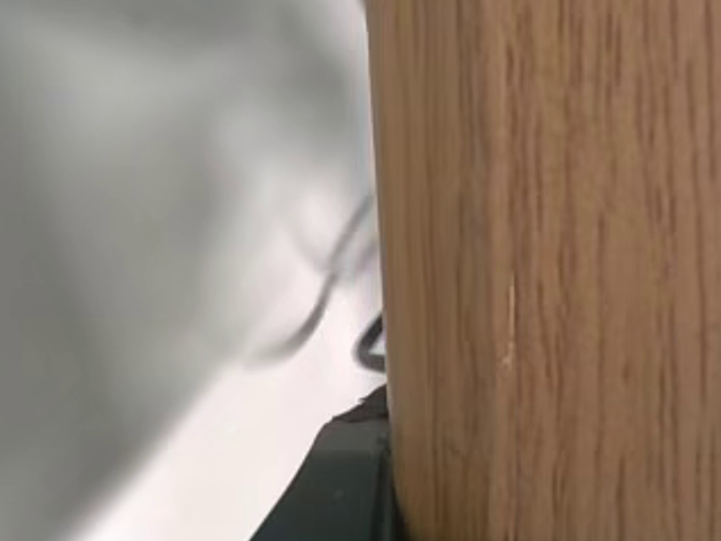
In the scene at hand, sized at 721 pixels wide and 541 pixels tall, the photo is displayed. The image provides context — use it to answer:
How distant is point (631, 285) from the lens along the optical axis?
6.1 cm

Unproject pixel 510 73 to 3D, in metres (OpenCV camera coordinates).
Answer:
(0.010, -0.013, 0.060)

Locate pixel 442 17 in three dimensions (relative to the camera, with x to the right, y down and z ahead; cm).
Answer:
(0.6, -1.7, 6.2)

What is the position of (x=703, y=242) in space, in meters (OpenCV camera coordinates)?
(0.023, -0.002, 0.060)

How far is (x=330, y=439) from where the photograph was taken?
81mm

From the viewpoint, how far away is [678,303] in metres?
0.060

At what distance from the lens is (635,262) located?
2.38 inches

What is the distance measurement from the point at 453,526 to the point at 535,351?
0.015 metres

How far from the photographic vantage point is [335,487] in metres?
0.073

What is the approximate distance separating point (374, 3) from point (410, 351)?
0.025 m

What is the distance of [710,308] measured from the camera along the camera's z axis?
0.197 feet

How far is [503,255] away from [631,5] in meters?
0.018

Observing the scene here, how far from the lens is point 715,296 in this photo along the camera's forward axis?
0.197 ft

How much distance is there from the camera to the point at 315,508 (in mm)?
71

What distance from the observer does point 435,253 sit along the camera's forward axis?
6.4 cm

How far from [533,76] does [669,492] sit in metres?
0.031

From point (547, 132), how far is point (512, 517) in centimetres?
2.8

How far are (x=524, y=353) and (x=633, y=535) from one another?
1.6 centimetres
